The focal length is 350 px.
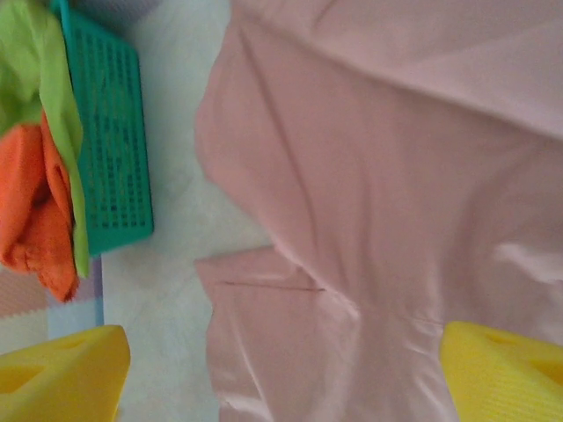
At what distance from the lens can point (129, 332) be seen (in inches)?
22.63

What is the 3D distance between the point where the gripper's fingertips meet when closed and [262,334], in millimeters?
265

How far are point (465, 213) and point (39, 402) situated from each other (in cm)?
21.8

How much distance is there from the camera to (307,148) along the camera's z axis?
29.2 cm

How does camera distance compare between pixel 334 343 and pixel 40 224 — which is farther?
pixel 40 224

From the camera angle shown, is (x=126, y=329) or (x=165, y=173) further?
(x=126, y=329)

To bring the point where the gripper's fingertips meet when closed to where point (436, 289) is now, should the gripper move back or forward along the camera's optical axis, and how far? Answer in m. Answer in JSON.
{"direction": "forward", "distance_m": 0.130}

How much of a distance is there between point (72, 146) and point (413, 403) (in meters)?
0.399

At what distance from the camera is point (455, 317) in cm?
21.5

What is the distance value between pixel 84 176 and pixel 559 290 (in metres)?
0.445

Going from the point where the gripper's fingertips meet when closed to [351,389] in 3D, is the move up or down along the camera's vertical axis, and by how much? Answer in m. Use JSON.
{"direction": "down", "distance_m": 0.105}

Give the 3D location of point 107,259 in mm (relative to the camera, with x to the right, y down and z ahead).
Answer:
(-310, 87, 629)

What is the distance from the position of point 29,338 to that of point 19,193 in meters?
0.452

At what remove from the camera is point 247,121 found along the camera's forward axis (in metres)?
0.344

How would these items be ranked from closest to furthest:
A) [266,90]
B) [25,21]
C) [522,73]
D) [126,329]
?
[522,73], [266,90], [25,21], [126,329]

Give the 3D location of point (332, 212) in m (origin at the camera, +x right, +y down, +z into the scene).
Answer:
(0.044, 0.000, 0.278)

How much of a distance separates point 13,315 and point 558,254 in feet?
2.604

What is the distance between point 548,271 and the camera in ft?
0.596

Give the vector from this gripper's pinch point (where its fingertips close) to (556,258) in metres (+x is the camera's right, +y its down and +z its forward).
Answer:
(0.145, -0.011, 0.087)

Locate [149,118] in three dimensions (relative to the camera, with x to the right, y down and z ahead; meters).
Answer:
(-0.183, -0.134, 0.492)

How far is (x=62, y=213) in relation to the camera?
14.41 inches

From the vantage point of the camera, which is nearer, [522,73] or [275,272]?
[522,73]

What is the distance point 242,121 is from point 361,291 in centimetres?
20.2

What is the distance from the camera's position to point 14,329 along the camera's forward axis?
63.0 centimetres

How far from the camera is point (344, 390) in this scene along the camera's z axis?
0.907ft

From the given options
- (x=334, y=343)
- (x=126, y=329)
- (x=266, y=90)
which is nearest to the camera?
(x=334, y=343)

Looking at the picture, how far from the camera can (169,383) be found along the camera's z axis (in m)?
0.484
